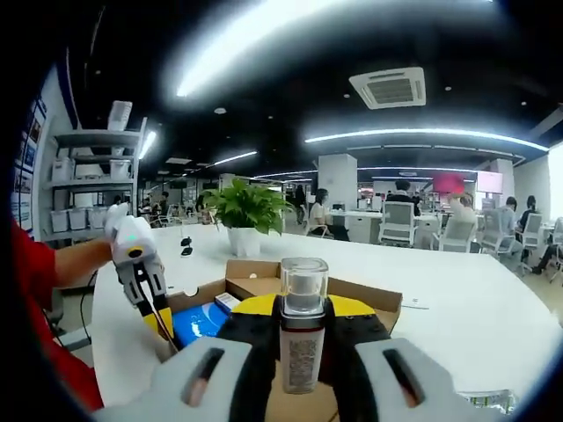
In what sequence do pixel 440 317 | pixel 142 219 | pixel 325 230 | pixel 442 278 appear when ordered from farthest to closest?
pixel 325 230, pixel 442 278, pixel 440 317, pixel 142 219

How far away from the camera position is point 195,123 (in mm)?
2950

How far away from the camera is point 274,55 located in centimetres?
153.3

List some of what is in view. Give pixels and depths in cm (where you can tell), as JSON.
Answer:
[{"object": "clear cap", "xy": [304, 287]}, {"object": "potted plant", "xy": [246, 210], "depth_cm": 72.0}, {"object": "blue pack", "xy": [201, 321], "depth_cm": 22.6}]

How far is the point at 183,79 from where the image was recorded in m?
1.657

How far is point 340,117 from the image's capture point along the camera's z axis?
2.943m

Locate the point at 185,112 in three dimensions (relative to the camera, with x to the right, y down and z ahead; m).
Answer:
(-1.982, -1.808, 2.508)

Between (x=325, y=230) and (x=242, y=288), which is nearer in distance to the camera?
(x=242, y=288)

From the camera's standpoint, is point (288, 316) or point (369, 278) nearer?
point (288, 316)

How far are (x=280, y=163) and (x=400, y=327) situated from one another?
4953 mm

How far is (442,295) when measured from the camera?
0.355 meters

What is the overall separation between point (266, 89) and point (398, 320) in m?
2.858

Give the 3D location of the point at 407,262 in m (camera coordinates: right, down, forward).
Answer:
(0.468, 0.203, 0.660)

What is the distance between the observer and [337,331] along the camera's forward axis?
0.069 metres

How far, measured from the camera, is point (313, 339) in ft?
0.302

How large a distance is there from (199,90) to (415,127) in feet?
12.480

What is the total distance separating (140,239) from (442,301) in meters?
0.642

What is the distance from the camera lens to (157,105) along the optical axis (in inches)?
79.96
